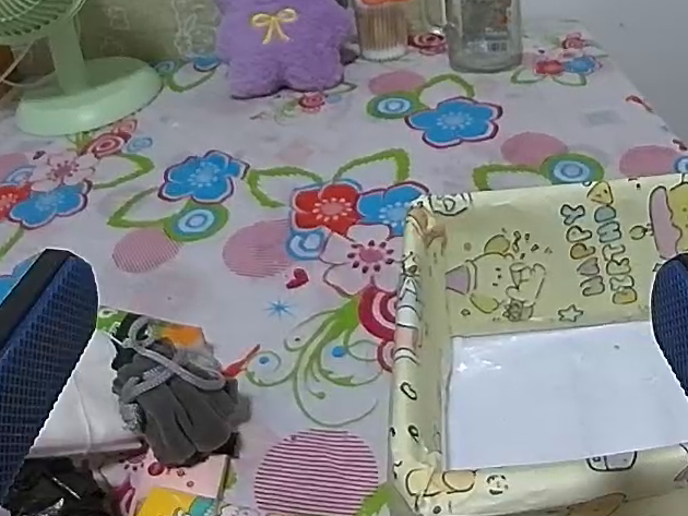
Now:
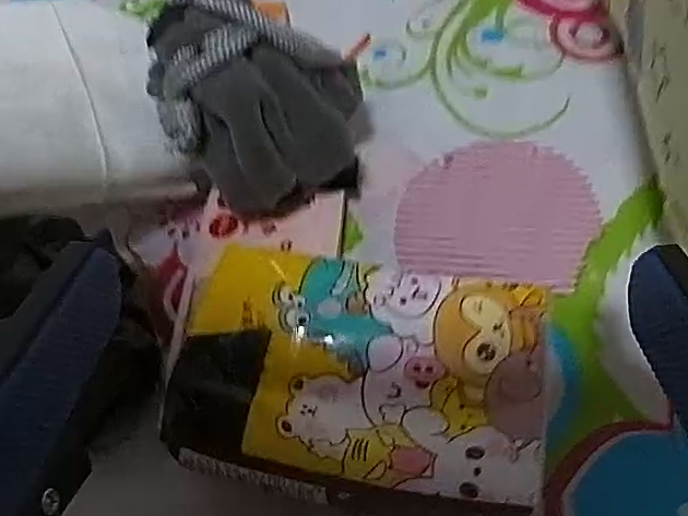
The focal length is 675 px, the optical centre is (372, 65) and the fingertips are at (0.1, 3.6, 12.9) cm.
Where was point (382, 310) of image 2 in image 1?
out of view
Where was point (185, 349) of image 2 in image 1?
out of view
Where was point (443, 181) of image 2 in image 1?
[288, 452]
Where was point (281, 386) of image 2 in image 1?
out of view
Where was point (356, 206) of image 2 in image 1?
[235, 462]
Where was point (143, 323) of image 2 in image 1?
out of view
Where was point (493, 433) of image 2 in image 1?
out of view
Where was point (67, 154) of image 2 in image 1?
[70, 429]
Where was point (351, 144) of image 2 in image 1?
[230, 429]
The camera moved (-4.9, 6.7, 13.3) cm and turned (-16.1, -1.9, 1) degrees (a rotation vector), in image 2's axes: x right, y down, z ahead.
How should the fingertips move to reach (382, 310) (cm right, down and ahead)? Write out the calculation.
Match in image 1: out of view, so can't triangulate
Estimated depth ≈ 12.9 cm
Right of the camera ≈ 0.2 cm
Down from the camera ≈ 4.9 cm
From the fingertips = (right, down, depth) − fingertips = (0.2, 4.9, 12.9) − (0.1, 3.6, 12.9) = (0.1, 1.3, 0.0) cm
Would closing now pinch that exact spot? maybe
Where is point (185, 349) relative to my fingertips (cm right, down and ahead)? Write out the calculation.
Match in image 1: out of view, so can't triangulate
Estimated depth ≈ 12.4 cm
Right of the camera ≈ -3.8 cm
Down from the camera ≈ 5.7 cm
From the fingertips = (right, down, depth) − fingertips = (-3.8, 5.7, 12.4) − (0.1, 3.6, 12.9) = (-3.9, 2.1, -0.5) cm
Would closing now pinch that exact spot? no
